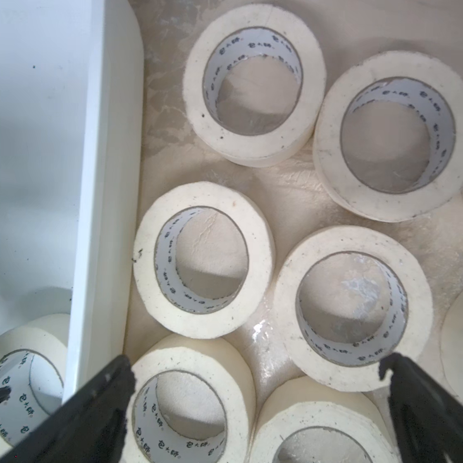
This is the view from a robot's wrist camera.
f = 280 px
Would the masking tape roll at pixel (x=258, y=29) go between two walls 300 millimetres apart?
Yes
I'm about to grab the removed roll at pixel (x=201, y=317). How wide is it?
116 millimetres, roughly.
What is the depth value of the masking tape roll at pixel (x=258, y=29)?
About 223 millimetres.
